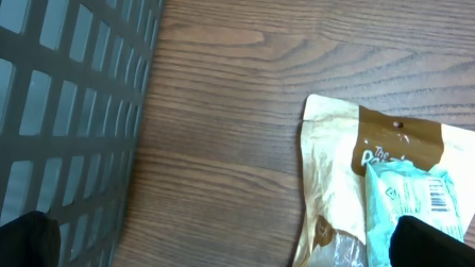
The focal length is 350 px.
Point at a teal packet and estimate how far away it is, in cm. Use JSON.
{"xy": [409, 190], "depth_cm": 24.6}
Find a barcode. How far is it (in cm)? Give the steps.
Position in the image: (437, 189)
Endpoints: (436, 179), (440, 211)
Size in the image = √((440 − 436)² + (211 − 179)²) = 32 px
True size ≈ 2.3 cm
Depth = focal length × true size ÷ size in the image = 350 × 2.3 ÷ 32 = 25.2 cm
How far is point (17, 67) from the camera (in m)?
0.12
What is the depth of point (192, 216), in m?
0.31
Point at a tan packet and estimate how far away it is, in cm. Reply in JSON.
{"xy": [355, 136], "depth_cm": 27.3}
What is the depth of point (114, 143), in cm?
23.6
